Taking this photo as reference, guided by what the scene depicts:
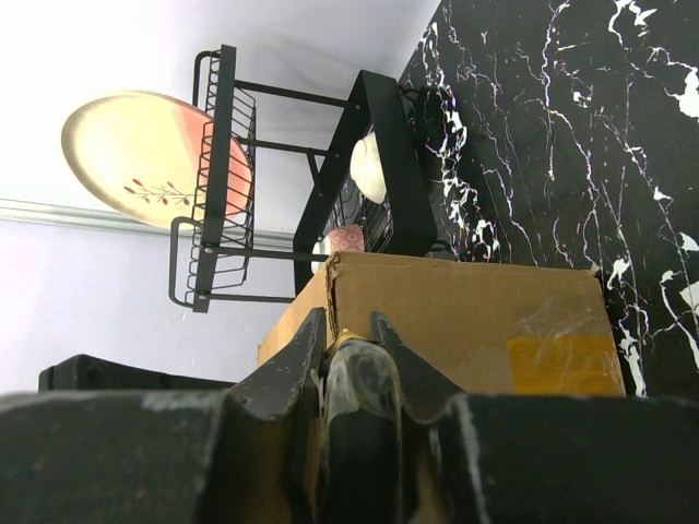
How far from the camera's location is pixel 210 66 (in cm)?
51.1

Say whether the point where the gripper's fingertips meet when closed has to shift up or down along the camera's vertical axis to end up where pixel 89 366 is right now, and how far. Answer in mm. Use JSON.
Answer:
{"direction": "down", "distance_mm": 22}

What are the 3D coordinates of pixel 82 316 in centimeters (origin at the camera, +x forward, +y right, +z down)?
(79.6, -51.0, 9.3)

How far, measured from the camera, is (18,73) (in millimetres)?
587

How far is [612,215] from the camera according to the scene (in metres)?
0.269

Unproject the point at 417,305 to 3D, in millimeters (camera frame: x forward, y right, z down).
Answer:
(220, 33, 20)

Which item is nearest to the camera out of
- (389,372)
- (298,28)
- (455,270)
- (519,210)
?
(389,372)

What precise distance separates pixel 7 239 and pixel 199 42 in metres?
0.577

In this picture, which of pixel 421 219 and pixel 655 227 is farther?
pixel 421 219

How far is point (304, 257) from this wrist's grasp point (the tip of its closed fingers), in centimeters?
29.5

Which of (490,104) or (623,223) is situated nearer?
(623,223)

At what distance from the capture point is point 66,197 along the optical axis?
82.0 centimetres

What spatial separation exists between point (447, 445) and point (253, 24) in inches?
24.65

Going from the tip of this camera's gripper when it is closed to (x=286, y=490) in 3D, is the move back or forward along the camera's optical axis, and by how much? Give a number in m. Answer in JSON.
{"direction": "back", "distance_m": 0.089}

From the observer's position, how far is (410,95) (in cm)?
58.3

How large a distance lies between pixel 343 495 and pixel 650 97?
0.955 feet

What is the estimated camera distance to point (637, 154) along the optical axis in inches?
10.11

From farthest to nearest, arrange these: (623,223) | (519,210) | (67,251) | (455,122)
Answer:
(67,251)
(455,122)
(519,210)
(623,223)

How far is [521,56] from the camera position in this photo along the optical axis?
36.9 cm

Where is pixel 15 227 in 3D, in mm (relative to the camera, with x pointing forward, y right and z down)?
(826, -661, -76)

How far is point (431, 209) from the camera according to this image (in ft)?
1.624

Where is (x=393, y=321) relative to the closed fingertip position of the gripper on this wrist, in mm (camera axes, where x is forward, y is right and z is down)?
(64, 22, 8)

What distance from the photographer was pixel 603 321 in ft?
0.857

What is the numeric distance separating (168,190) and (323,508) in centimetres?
53.4

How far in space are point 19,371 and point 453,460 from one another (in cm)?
91.6

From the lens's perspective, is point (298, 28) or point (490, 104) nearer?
point (490, 104)

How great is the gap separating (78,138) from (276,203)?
45.3 centimetres
